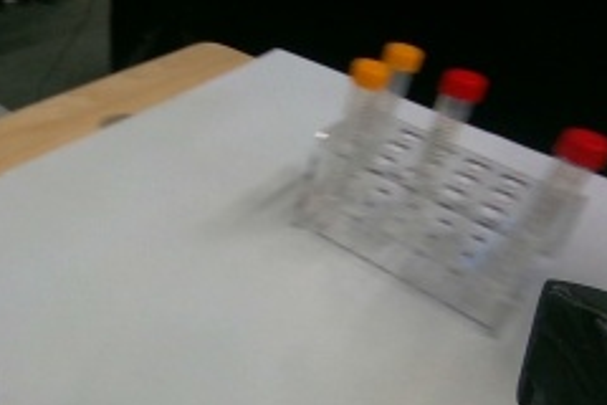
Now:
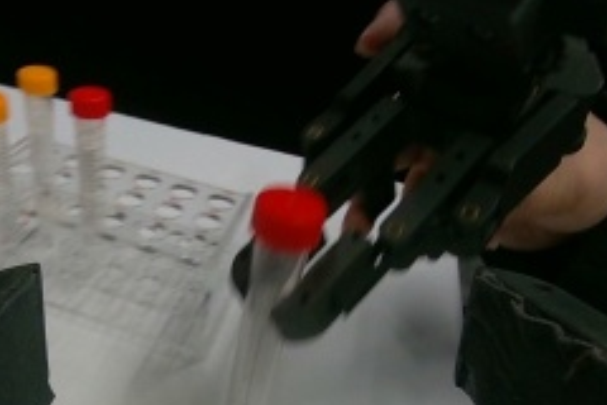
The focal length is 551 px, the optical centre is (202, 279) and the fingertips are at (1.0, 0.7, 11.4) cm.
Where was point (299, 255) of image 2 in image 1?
out of view
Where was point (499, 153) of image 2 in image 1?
out of view
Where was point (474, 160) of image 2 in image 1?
out of view
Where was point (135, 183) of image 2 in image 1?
[466, 165]
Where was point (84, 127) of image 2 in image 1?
[452, 105]
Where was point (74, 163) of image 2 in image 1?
[412, 136]
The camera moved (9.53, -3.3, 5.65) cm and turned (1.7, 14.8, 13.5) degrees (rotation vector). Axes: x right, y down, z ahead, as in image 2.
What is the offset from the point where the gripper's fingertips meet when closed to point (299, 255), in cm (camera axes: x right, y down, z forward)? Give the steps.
In image 1: out of view, so can't triangulate
Estimated depth ≈ 16.2 cm
Right of the camera = (x - centre x) · depth / focal length = (299 - 202) · 16.2 / 551 = 2.9 cm
Down from the camera = (y - centre y) · depth / focal length = (255 - 279) · 16.2 / 551 = -0.7 cm
Offset = (right, down, depth) - fingertips = (2.9, -0.7, 16.2) - (1.0, 0.7, 11.4) = (1.9, -1.4, 4.8) cm
Between the fingers? no
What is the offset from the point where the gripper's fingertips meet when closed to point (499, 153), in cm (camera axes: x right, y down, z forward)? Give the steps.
In image 1: out of view, so can't triangulate
Estimated depth ≈ 17.1 cm
Right of the camera = (x - centre x) · depth / focal length = (499 - 202) · 17.1 / 551 = 9.2 cm
Down from the camera = (y - centre y) · depth / focal length = (153 - 279) · 17.1 / 551 = -3.9 cm
Offset = (right, down, depth) - fingertips = (9.2, -3.9, 17.1) - (1.0, 0.7, 11.4) = (8.2, -4.6, 5.7) cm
Between the fingers? no
